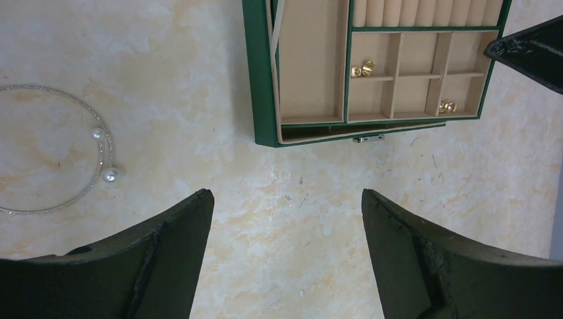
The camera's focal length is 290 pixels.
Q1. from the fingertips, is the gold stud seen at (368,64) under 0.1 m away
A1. No.

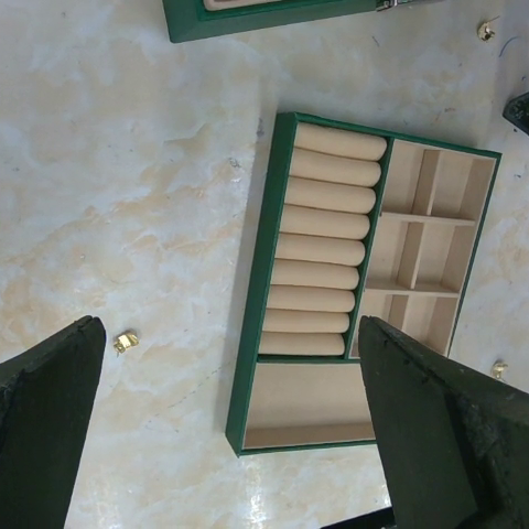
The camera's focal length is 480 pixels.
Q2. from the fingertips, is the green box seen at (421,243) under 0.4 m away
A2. Yes.

